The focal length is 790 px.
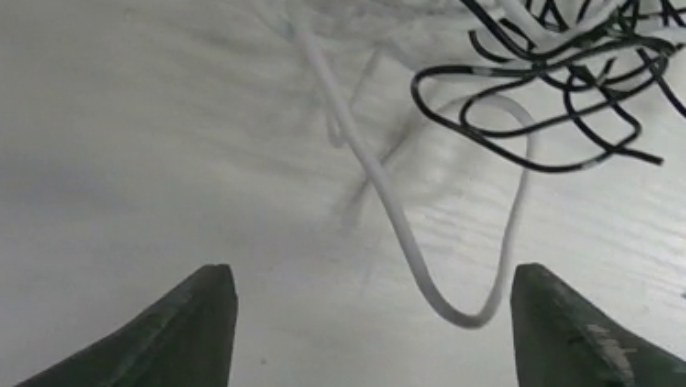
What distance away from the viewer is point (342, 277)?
0.605 ft

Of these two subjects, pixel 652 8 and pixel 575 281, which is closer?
pixel 652 8

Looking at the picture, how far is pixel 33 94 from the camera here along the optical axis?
0.520 ft

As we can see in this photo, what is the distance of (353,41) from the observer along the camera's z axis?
0.548ft

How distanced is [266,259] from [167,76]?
0.046m

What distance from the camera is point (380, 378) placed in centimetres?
19.5

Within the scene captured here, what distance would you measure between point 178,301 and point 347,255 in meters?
0.066

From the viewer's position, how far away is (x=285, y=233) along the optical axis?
178mm

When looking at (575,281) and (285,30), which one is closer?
(285,30)

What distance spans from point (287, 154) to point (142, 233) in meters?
0.035

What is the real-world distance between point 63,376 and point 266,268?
0.286ft

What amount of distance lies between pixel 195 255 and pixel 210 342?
0.050 metres

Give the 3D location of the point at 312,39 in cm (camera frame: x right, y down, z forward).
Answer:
(-0.6, -3.2, 16.4)

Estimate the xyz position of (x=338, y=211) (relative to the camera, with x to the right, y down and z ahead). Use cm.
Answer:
(-0.1, 0.4, 17.9)

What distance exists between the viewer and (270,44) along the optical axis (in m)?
0.164

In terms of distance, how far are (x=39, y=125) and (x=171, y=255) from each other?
0.126ft

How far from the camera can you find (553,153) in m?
0.184

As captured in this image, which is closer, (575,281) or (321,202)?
(321,202)

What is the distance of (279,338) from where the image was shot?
18.6 cm

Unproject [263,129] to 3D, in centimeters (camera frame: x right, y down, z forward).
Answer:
(-1.7, -1.4, 17.0)

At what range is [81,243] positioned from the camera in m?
0.170
